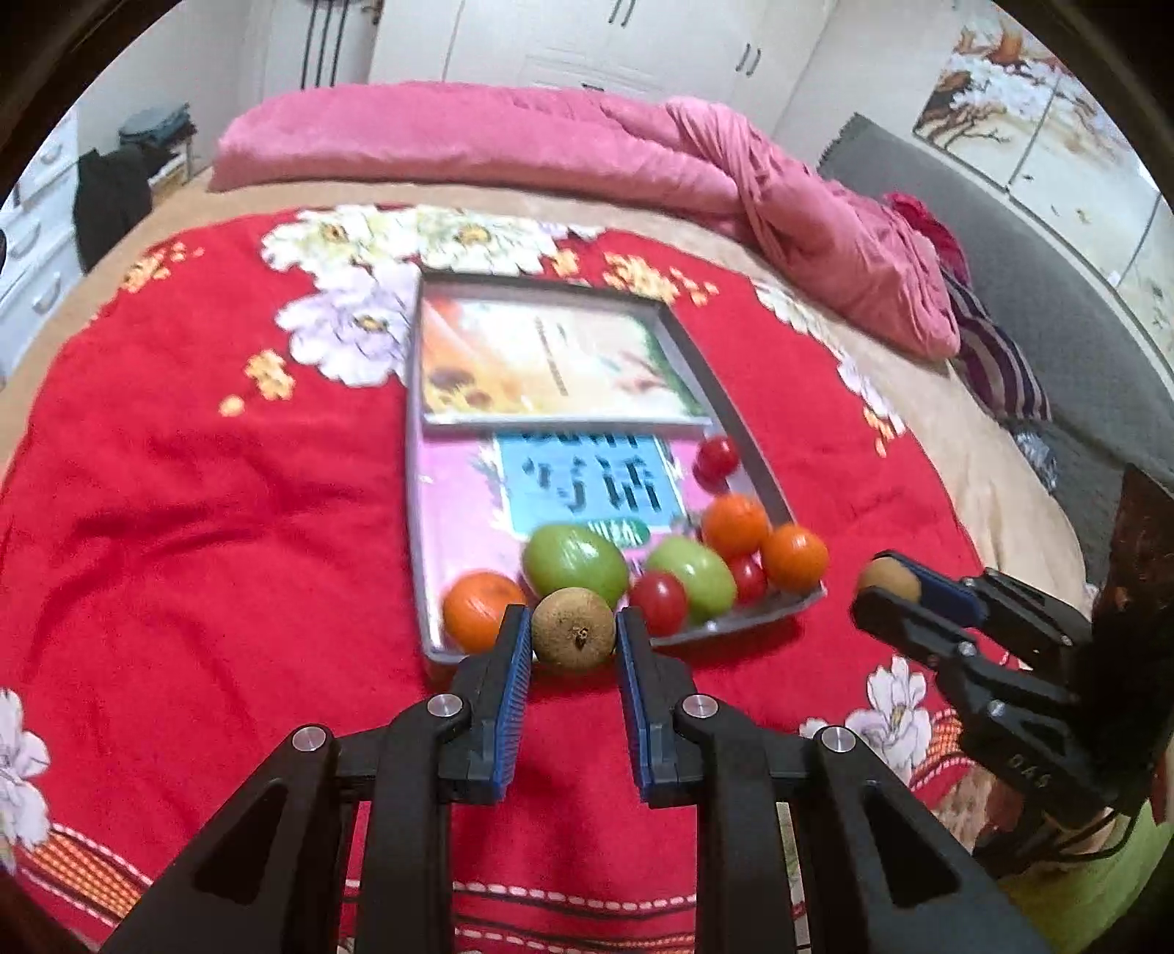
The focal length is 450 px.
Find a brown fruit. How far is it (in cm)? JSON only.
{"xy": [573, 630], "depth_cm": 10.9}
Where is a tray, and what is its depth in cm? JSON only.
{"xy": [730, 423], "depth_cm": 32.2}
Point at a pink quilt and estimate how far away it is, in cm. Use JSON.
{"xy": [588, 147], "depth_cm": 56.8}
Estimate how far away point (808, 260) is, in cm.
59.3
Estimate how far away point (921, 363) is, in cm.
70.2
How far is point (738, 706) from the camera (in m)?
0.22
